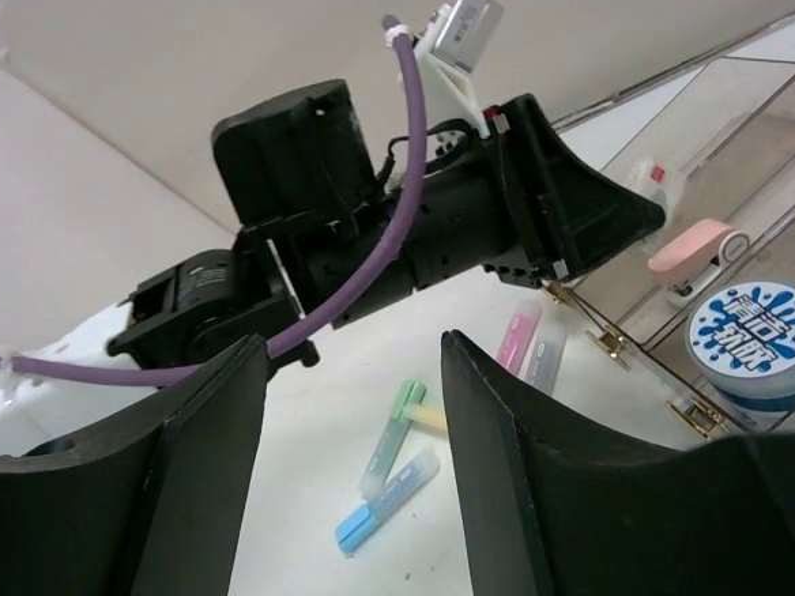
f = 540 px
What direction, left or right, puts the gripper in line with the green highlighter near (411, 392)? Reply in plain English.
Relative to the gripper, the green highlighter near (411, 392) is on the right.
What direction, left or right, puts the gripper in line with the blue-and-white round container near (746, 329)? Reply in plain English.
Relative to the gripper, the blue-and-white round container near (746, 329) is on the right.
